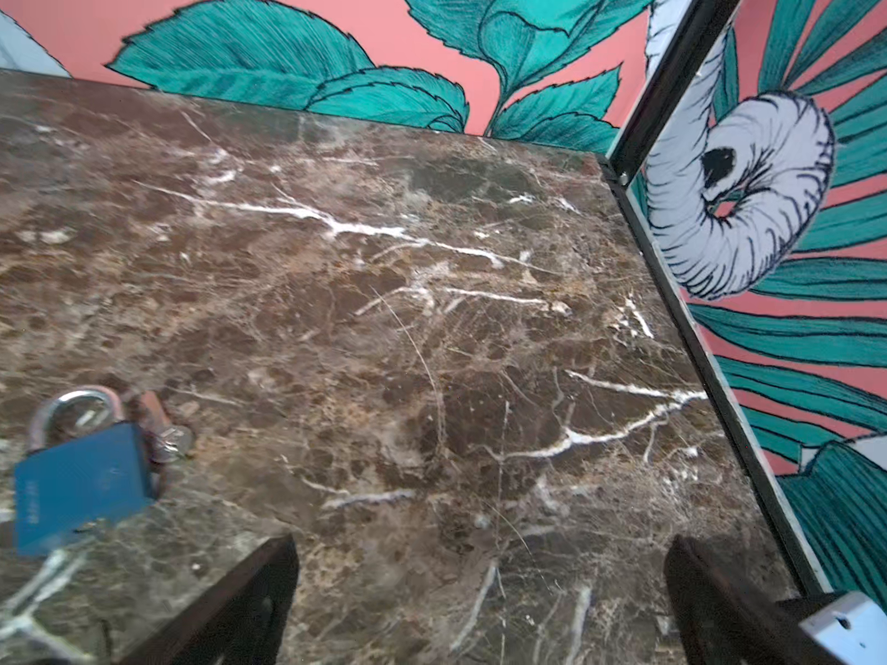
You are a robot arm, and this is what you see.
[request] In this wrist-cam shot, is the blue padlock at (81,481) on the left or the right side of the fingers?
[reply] Left.
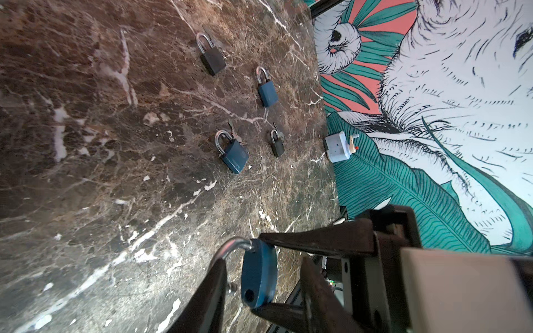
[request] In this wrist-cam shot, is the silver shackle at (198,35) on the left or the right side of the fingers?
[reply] Left.
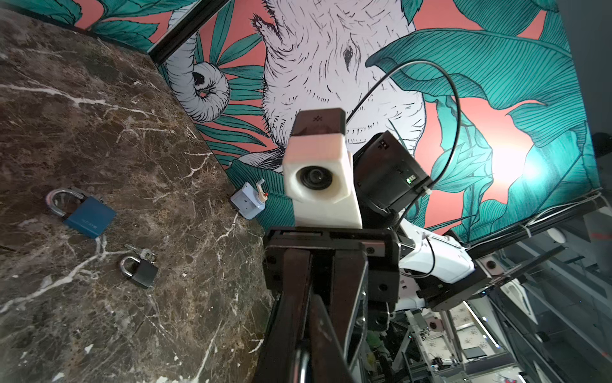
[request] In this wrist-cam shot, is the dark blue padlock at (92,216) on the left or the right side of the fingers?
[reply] Left.
